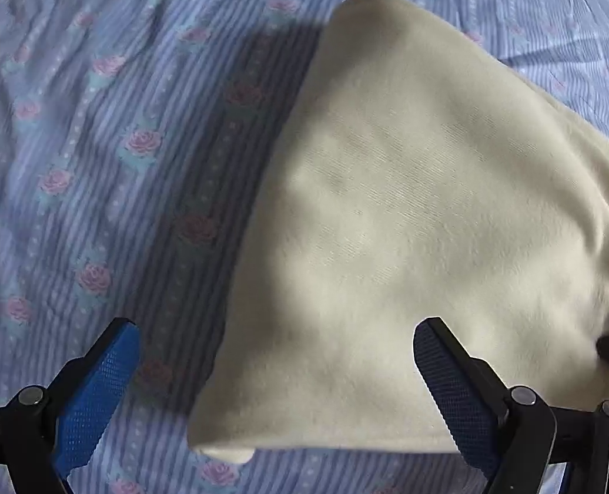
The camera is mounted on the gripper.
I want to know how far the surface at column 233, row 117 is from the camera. 20.3 cm.
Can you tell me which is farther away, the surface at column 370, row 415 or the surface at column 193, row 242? The surface at column 193, row 242.
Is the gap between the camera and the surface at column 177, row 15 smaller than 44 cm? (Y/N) Y.
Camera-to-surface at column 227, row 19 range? 21.3 cm.
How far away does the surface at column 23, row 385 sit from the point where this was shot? 16.7 cm.
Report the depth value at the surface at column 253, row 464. 18.0 cm.
